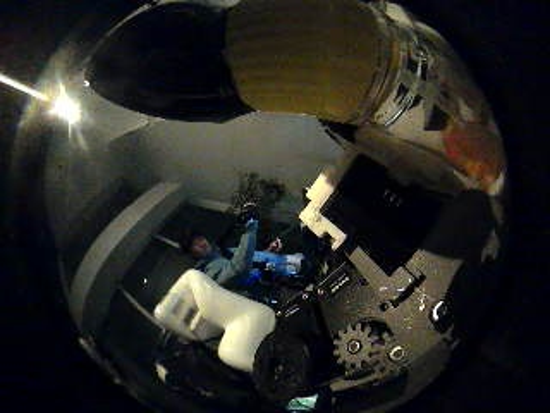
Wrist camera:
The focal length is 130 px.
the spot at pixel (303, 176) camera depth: 76.0 inches.
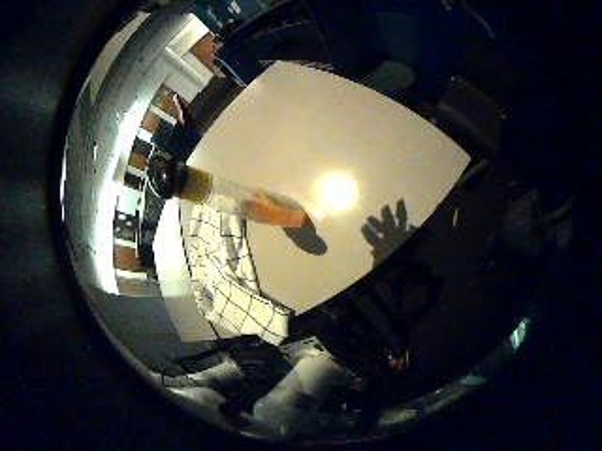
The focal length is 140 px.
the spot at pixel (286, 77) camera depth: 16.9 inches.
